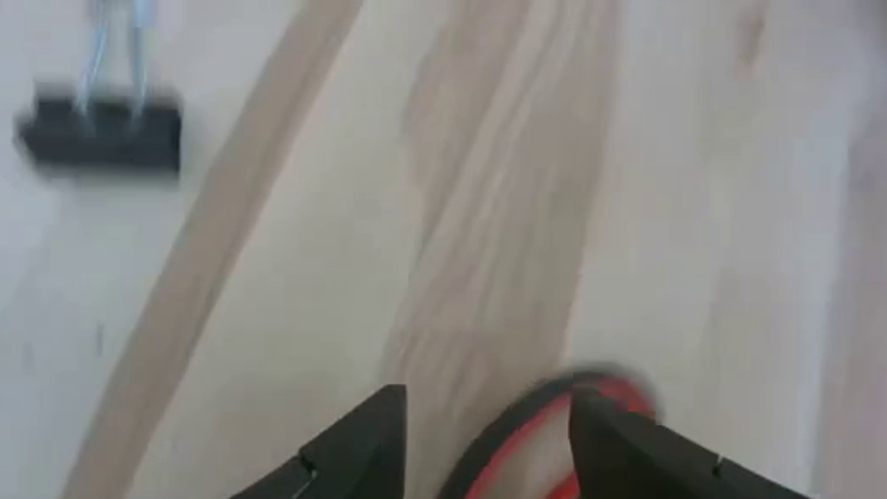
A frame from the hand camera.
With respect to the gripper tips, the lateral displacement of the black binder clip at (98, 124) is 92 mm to the left.
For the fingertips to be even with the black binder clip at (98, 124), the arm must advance 44 mm.
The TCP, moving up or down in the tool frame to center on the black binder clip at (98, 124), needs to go 51 mm up.
